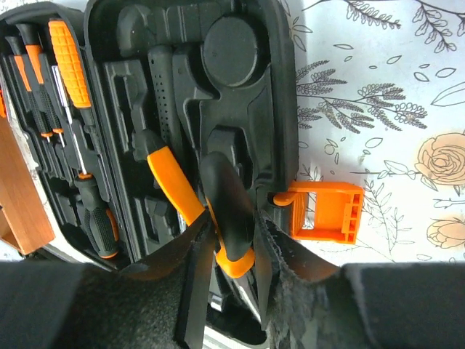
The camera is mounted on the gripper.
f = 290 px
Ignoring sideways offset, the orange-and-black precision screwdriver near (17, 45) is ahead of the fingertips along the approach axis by 6.8 inches.
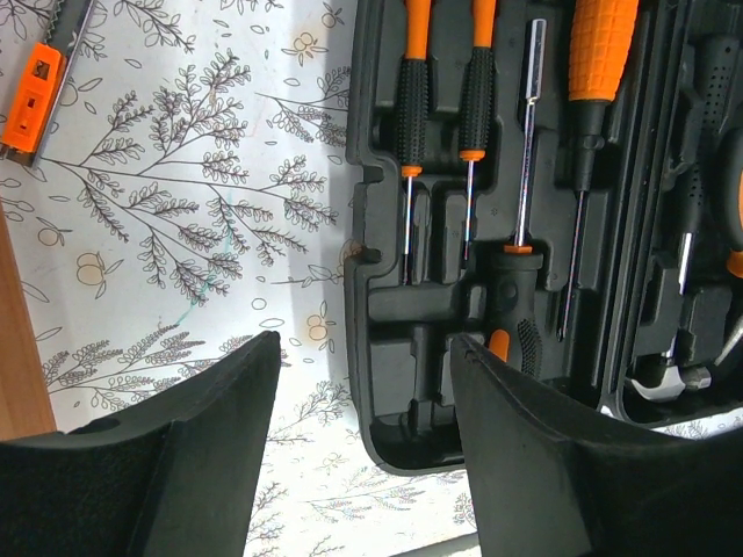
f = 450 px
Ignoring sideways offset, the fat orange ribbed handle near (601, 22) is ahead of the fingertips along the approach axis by 5.2 inches.
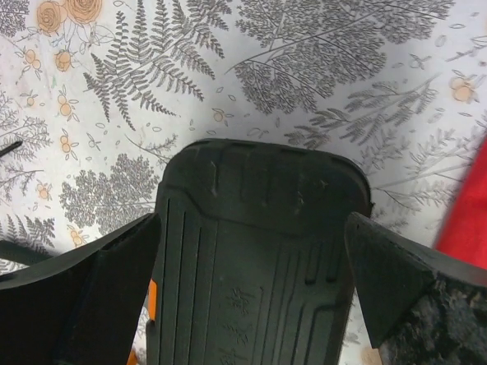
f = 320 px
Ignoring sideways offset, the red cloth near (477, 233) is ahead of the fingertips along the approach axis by 1.0 inches.
